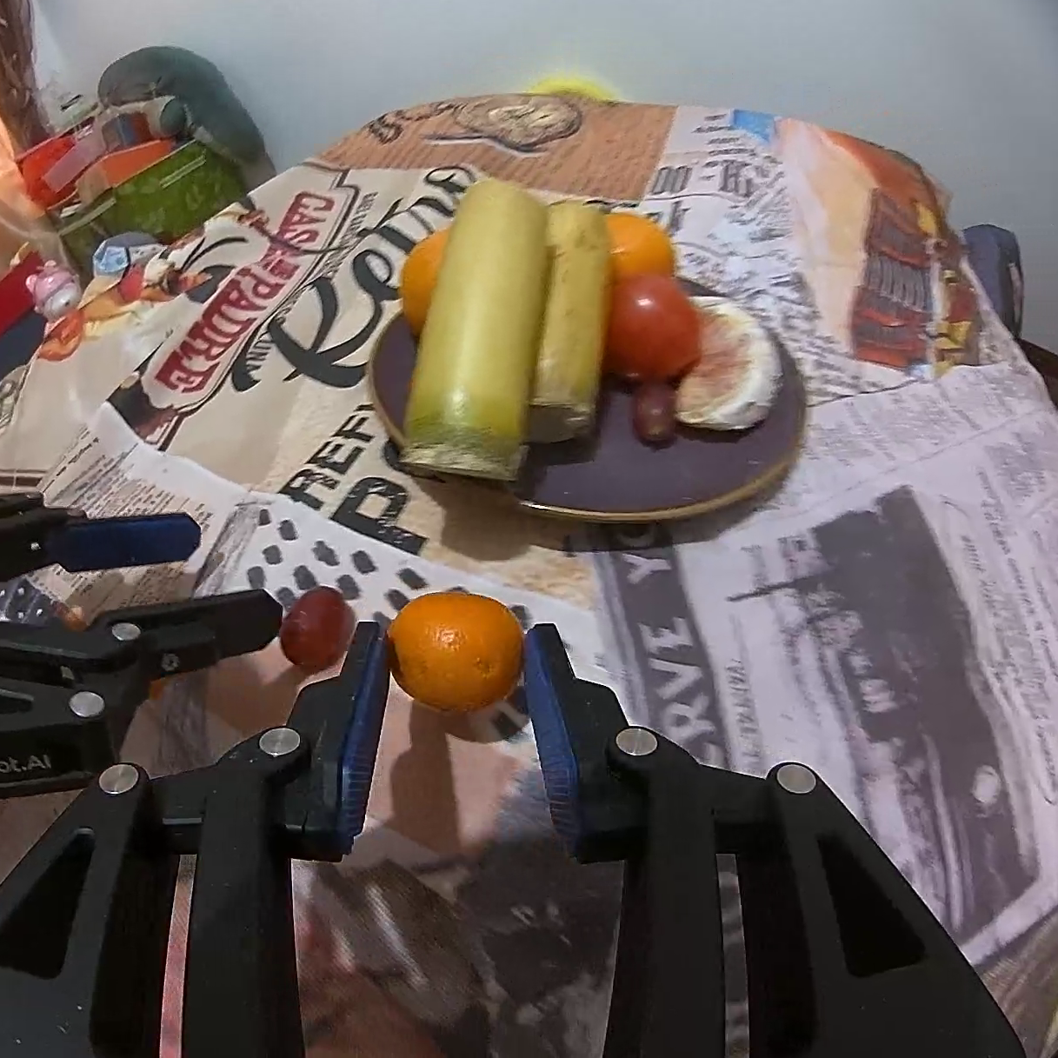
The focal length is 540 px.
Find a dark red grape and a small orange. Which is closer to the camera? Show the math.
Dark red grape: pixel (319, 623), depth ≈ 16.3 cm
Small orange: pixel (455, 647), depth ≈ 11.4 cm
Compare the depths: 11.4 < 16.3
Answer: small orange
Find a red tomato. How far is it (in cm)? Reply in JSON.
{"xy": [652, 329], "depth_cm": 19.7}
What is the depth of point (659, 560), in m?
0.169
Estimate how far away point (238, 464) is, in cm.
24.0
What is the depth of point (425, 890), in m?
0.117
